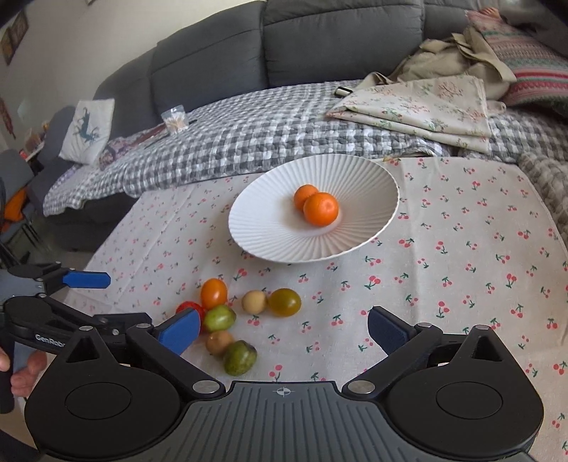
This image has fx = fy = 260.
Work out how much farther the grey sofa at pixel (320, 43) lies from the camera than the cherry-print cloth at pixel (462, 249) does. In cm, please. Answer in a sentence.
The depth gap between the cherry-print cloth at pixel (462, 249) and the farther grey sofa at pixel (320, 43) is 43.3 cm.

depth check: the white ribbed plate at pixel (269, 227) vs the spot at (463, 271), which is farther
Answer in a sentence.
Ranking the white ribbed plate at pixel (269, 227) and the spot at (463, 271) by depth, the farther comes out as the white ribbed plate at pixel (269, 227).

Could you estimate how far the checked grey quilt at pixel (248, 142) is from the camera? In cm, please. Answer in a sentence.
The depth of the checked grey quilt at pixel (248, 142) is 48.8 cm.

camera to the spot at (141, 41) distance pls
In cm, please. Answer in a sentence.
The distance from the camera to the spot at (141, 41) is 97.9 cm.

